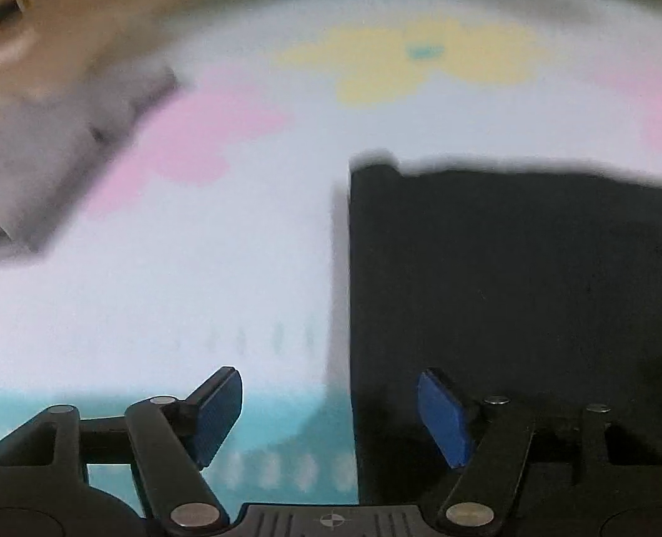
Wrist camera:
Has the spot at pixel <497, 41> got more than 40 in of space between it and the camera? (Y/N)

N.

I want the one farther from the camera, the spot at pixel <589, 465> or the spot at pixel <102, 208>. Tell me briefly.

The spot at pixel <102, 208>, I'd say.

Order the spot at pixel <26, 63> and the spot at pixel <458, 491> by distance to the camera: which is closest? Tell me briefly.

The nearer one is the spot at pixel <458, 491>.

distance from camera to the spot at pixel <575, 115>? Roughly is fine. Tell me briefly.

14 in.

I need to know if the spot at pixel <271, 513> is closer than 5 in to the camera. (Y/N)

Y.

